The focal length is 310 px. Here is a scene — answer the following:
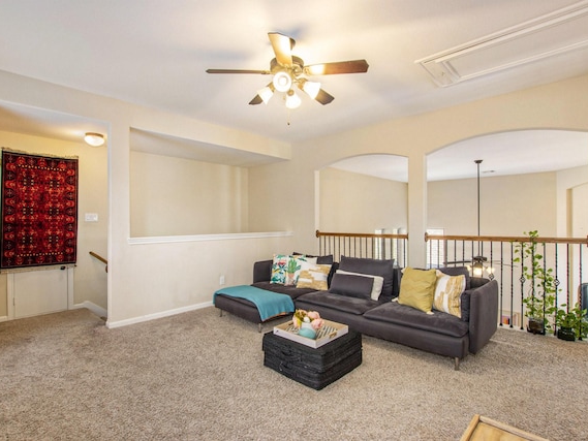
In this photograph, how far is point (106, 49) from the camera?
2.76 meters

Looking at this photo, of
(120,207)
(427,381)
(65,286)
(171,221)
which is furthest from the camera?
(171,221)

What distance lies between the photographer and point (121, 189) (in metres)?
3.93

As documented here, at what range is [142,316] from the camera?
416cm

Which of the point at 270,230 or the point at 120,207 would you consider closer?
the point at 120,207

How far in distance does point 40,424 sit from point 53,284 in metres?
3.31

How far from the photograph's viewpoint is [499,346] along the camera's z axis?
11.0 feet

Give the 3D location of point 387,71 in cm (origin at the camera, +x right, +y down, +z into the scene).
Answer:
(95, -153, 324)

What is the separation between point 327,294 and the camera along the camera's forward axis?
3.98 m

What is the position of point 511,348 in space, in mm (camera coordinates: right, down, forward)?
(2236, 1323, 3287)

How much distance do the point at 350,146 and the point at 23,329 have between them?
17.3ft

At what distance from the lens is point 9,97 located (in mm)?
3165

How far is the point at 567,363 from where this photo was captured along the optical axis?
2.96m

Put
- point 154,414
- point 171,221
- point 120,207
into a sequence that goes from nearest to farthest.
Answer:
point 154,414, point 120,207, point 171,221

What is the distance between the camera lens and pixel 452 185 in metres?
9.91

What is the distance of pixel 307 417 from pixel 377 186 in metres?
7.99

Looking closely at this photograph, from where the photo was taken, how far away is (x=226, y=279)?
5.27 m

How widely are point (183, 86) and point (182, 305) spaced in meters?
3.06

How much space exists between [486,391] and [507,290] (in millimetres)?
8028

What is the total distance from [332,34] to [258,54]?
2.27 feet

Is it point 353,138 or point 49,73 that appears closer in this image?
point 49,73

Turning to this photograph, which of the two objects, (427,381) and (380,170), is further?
(380,170)

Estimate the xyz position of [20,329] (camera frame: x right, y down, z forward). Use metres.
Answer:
(-3.42, 1.37, 3.80)
